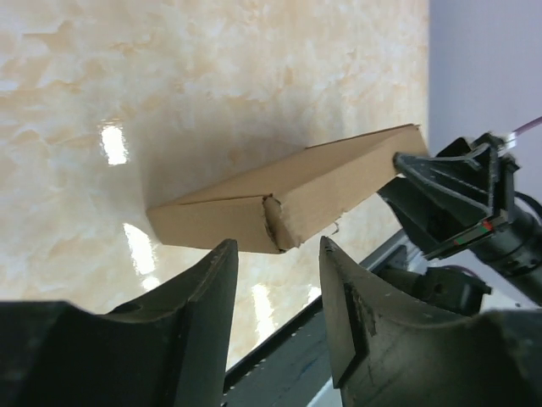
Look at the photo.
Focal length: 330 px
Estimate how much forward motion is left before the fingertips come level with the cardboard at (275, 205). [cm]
about 2.4 cm

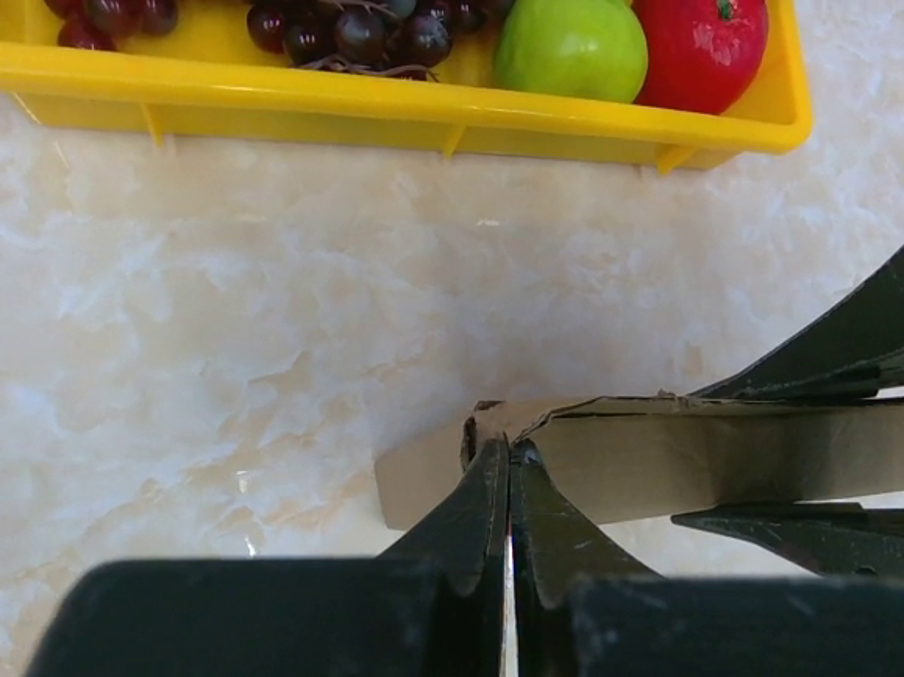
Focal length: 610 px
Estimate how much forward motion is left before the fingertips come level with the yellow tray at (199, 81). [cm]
about 13.1 cm

